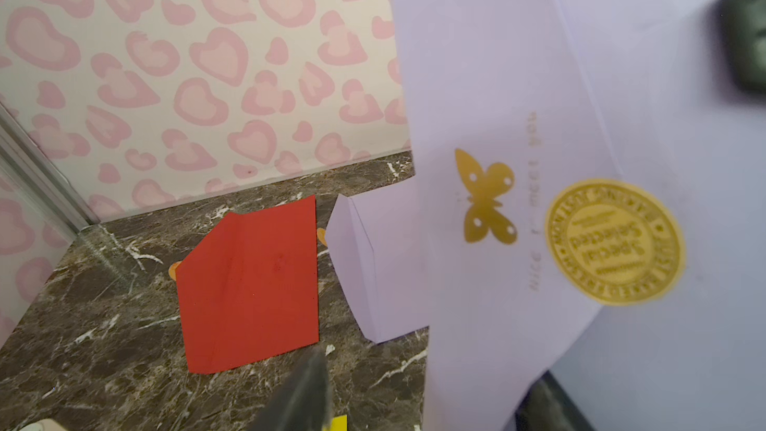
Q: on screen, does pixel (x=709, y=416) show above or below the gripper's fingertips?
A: Below
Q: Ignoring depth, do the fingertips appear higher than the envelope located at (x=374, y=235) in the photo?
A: No
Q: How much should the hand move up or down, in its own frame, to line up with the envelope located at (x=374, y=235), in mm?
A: 194 millimetres down
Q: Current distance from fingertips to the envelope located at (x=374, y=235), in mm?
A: Around 372 millimetres
